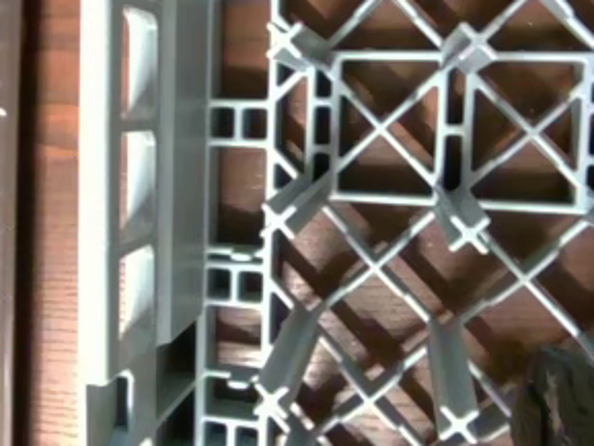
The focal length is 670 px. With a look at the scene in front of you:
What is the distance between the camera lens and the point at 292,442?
28.2cm

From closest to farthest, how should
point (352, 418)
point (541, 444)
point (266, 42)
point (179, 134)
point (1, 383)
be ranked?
point (541, 444)
point (179, 134)
point (266, 42)
point (352, 418)
point (1, 383)

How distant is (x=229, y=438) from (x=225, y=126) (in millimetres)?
131

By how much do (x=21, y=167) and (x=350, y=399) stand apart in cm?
18.1

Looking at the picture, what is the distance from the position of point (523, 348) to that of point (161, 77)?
6.88 inches

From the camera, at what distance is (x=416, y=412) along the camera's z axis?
28.8 centimetres

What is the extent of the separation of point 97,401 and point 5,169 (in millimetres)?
143

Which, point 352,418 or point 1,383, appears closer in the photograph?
point 352,418

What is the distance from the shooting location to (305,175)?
0.266 m

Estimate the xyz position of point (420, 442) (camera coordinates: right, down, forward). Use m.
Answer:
(0.048, 0.086, 0.280)

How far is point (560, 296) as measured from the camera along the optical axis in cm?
27.1

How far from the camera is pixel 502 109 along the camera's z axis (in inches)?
9.81

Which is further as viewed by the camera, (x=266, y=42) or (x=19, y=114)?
(x=19, y=114)

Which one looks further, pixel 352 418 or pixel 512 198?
pixel 352 418

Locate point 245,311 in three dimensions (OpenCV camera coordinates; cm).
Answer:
(-2.3, 3.7, 29.0)

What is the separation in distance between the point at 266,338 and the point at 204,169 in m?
0.074

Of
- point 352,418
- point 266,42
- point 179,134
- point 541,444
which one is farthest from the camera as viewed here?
point 352,418

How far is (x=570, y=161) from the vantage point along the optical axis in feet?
0.831

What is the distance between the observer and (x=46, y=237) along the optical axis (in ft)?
1.002

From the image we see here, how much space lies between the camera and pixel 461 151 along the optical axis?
0.259 meters

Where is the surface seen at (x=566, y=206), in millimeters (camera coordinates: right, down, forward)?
(96, -7, 252)

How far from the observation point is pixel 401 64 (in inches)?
10.13

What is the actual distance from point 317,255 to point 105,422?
0.364 feet
